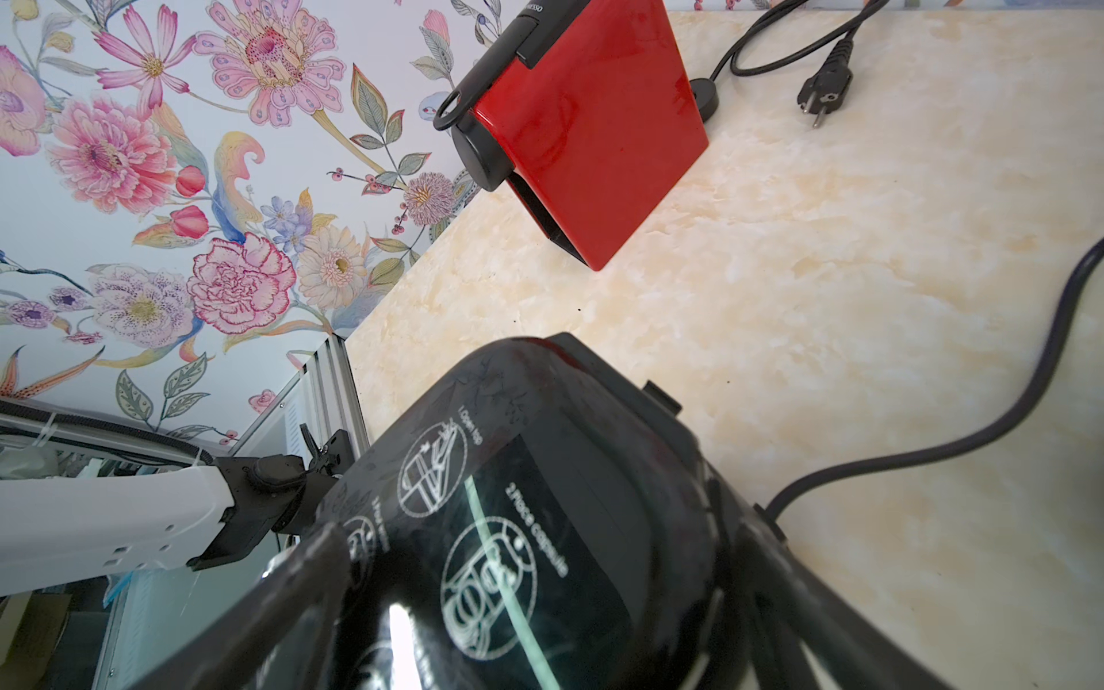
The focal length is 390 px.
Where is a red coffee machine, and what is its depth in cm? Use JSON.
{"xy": [569, 116], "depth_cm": 33.2}
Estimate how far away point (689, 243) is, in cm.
37.6
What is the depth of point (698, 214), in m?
0.39
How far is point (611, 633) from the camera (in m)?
0.07
